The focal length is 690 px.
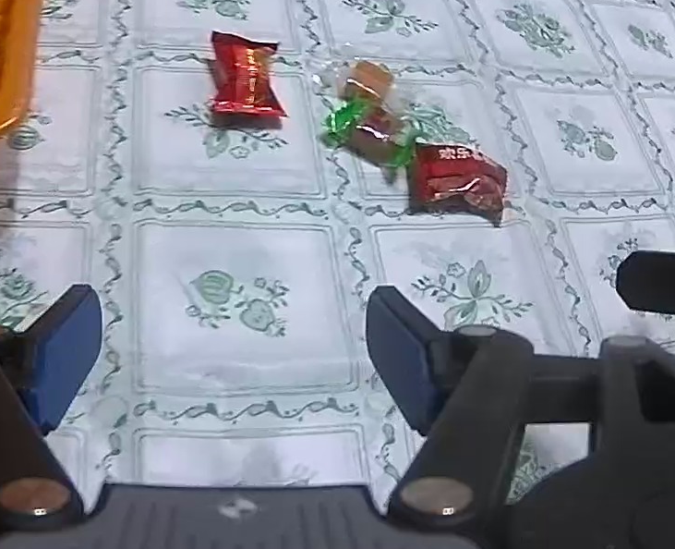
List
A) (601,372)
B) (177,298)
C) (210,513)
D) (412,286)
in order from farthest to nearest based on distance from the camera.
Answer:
(412,286)
(177,298)
(601,372)
(210,513)

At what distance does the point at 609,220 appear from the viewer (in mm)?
339

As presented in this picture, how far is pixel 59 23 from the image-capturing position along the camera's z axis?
0.31m

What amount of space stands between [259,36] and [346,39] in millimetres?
48

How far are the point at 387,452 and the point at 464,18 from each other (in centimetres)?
25.9

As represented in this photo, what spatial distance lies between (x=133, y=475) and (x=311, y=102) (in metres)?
0.19

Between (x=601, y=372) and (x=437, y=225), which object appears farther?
(x=437, y=225)

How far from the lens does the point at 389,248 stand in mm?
298

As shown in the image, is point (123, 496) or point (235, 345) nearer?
point (123, 496)

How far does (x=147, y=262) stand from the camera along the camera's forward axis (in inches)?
10.39

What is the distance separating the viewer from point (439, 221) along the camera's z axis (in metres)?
0.31

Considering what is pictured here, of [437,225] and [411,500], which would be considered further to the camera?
[437,225]

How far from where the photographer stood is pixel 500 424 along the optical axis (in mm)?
81

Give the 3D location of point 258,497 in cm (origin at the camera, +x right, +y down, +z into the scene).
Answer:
(-0.7, 2.3, 6.7)

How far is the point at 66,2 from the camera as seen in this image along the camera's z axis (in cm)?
31.8

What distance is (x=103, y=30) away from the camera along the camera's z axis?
31.5 cm

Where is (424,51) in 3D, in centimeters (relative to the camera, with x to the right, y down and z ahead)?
(5.0, -12.1, 36.5)

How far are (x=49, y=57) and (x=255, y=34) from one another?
0.351ft

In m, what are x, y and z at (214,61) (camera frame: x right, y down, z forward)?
(-0.060, -0.104, 0.322)

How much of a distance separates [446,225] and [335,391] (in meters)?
0.10

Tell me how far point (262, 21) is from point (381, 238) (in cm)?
13.8

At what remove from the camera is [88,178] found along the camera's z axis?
275 mm

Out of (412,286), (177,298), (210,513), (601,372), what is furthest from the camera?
(412,286)
